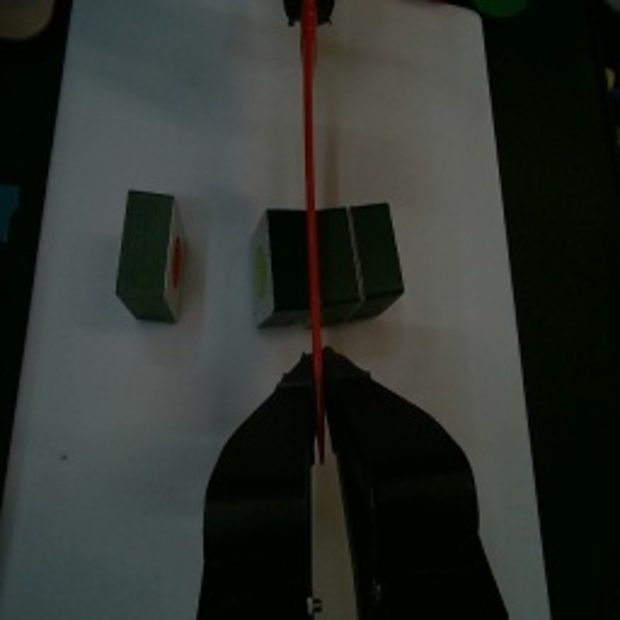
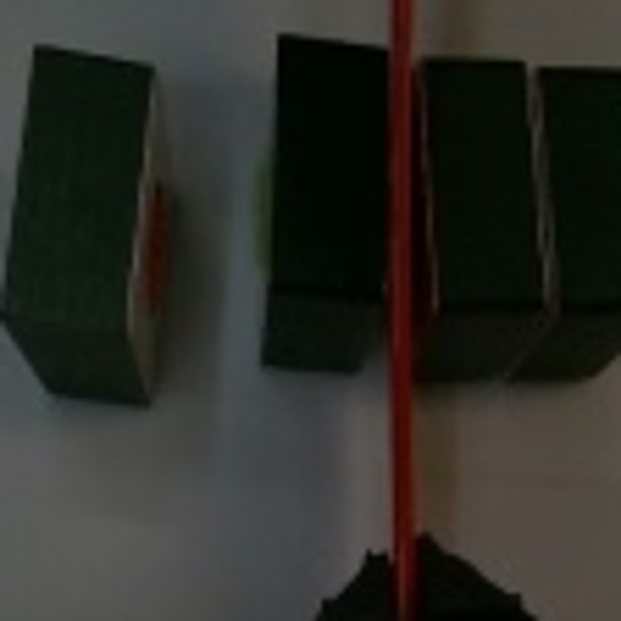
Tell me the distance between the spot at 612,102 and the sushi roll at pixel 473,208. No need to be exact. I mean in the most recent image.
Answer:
3 cm
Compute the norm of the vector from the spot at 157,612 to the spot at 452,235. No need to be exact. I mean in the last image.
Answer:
7 cm
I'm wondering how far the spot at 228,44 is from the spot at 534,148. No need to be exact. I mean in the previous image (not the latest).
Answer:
19 cm
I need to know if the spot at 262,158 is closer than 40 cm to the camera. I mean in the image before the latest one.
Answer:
yes
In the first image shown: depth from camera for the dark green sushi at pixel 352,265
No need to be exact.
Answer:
16 cm
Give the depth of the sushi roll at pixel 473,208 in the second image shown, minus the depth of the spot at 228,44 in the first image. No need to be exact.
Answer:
-7 cm
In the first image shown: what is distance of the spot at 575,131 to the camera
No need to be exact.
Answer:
24 cm
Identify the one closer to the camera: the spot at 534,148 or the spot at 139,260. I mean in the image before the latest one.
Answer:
the spot at 139,260
